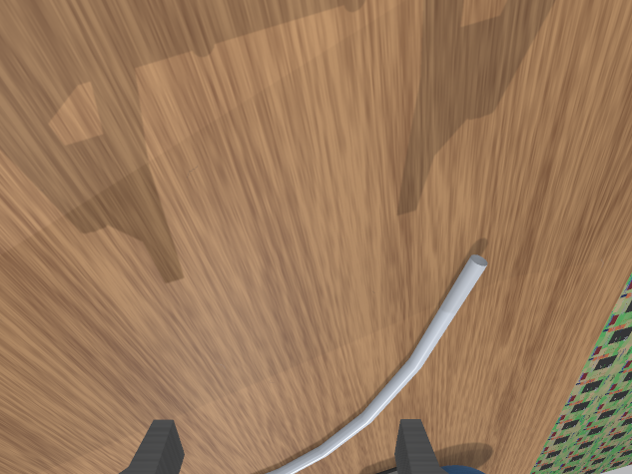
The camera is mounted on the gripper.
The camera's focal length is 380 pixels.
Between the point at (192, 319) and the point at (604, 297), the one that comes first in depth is the point at (192, 319).
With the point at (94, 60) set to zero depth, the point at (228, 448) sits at 13.1cm.
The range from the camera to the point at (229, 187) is 11.6cm.
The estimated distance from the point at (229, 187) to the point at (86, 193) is 4.0cm.
